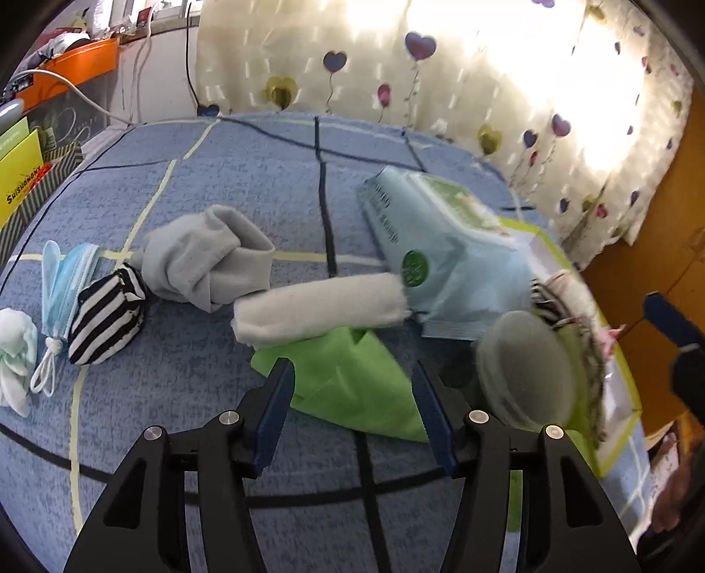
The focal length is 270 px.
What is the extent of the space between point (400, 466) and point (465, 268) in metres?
0.115

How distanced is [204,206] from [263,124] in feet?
0.767

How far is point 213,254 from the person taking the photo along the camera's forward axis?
12.3 cm

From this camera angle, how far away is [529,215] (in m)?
0.369

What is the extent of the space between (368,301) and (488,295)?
0.248 ft

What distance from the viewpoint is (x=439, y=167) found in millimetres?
394

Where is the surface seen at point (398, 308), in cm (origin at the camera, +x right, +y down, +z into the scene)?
(2.8, 0.7, 15.4)

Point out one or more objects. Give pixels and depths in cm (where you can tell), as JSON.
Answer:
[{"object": "grey sock", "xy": [207, 260], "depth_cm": 12.1}, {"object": "blue checked cover", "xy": [247, 185], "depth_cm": 23.5}, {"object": "blue face mask", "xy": [66, 282]}, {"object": "rolled white cloth", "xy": [317, 309], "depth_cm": 13.9}, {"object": "green cloth", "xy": [353, 384], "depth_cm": 12.6}, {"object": "black-and-white striped sock", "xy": [106, 322]}]

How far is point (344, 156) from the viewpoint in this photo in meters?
0.332

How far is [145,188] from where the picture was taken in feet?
0.658

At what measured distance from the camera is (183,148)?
0.864ft

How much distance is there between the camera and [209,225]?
128 mm

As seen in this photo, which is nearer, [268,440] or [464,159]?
[268,440]

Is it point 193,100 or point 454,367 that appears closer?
point 454,367

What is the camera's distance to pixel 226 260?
128mm

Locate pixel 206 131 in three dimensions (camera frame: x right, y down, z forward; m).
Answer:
(-0.213, -0.244, 0.305)

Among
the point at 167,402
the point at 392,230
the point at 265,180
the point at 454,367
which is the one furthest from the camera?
the point at 265,180

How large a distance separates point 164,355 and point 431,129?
0.588 m
